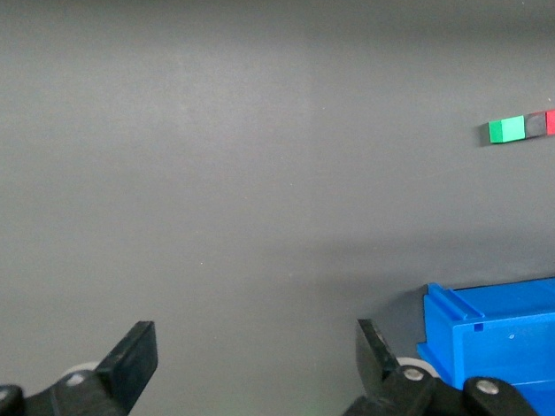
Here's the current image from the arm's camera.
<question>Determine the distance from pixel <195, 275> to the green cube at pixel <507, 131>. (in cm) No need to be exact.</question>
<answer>57</answer>
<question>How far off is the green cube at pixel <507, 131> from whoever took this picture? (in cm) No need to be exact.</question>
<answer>54</answer>
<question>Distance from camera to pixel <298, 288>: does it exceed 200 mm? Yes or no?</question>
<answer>Yes</answer>
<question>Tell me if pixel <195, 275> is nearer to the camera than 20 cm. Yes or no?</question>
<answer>No</answer>
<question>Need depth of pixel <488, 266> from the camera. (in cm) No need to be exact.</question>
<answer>60</answer>
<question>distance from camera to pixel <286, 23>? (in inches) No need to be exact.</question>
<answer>22</answer>
